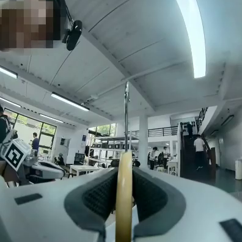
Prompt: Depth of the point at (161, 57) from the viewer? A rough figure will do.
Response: Depth: 134cm.

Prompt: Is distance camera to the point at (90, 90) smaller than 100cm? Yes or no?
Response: no

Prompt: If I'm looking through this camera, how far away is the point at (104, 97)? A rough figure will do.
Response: Looks like 277cm.

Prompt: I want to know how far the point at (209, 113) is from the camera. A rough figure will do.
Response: Roughly 262cm.

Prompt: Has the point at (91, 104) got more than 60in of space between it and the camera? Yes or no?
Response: yes

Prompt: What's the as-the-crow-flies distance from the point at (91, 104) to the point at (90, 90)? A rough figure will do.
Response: 79cm

